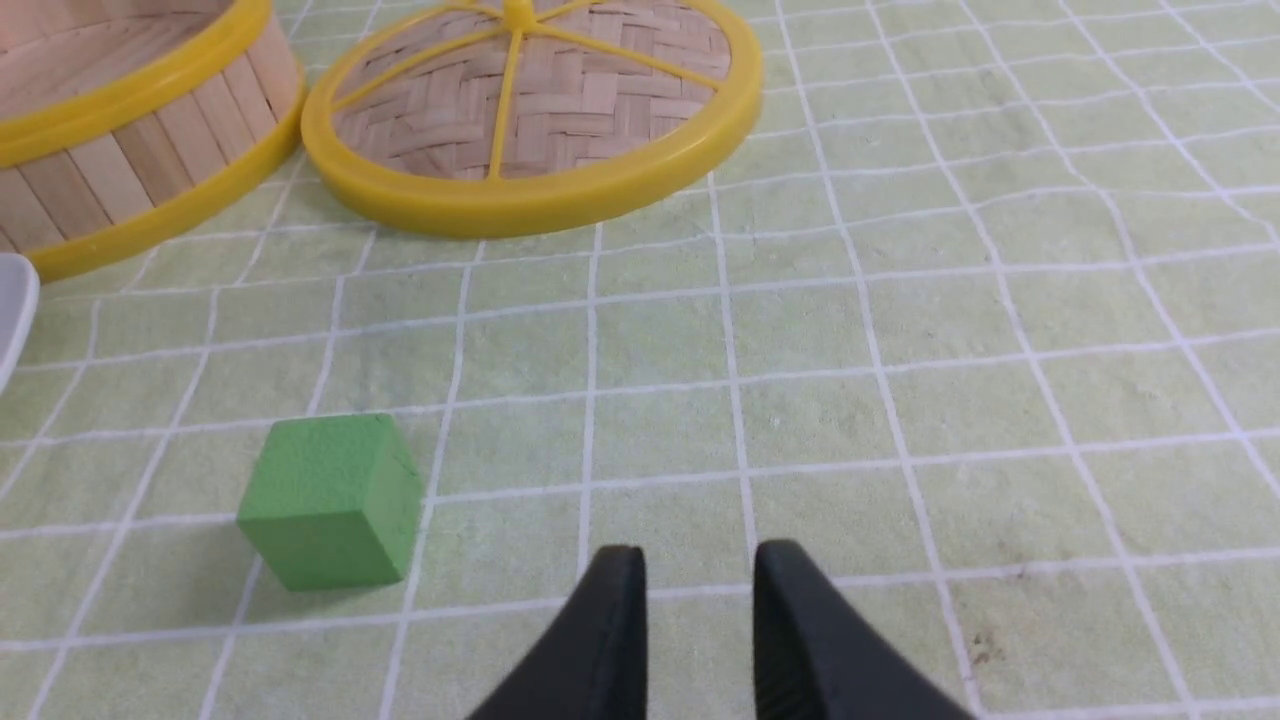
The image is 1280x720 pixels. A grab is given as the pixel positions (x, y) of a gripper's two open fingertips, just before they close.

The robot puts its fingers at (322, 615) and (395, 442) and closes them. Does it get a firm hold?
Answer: Yes

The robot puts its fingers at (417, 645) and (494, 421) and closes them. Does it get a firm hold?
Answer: No

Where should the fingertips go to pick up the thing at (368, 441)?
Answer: [[215, 583], [477, 473]]

